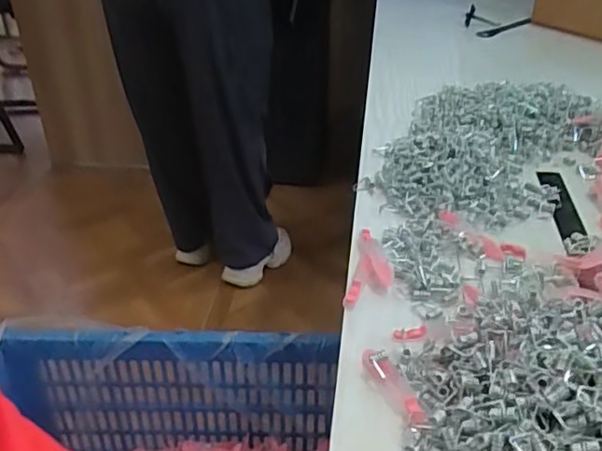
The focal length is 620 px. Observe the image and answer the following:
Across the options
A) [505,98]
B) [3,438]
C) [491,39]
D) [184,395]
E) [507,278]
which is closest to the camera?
[3,438]

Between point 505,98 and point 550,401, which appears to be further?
point 505,98

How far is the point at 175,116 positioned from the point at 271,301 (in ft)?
1.991

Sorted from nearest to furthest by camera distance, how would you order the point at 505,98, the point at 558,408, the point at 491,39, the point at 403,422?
the point at 558,408
the point at 403,422
the point at 505,98
the point at 491,39

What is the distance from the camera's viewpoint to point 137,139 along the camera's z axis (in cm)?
196.2

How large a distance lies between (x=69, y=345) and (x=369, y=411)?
2.179 feet

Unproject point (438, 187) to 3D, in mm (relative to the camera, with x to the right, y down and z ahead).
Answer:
(138, -38, 631)

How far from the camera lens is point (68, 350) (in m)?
0.942

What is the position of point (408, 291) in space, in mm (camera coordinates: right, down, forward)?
(87, 54, 506)

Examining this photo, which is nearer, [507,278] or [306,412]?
[507,278]

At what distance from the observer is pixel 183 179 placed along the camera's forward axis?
4.559 feet

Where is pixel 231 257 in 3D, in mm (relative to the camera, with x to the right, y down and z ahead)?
(-187, 85, 1656)

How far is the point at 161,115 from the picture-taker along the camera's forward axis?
1.300m

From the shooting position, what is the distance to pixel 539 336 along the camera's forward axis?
1.318 feet

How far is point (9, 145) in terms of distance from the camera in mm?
2414

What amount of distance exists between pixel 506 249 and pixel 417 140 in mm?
220

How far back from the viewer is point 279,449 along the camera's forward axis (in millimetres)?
1012

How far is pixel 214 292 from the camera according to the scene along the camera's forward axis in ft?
5.647

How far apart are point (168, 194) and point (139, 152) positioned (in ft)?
1.789

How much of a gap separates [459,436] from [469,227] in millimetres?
256

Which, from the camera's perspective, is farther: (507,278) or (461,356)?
(507,278)

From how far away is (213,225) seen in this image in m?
1.472

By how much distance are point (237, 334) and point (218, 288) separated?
0.806m
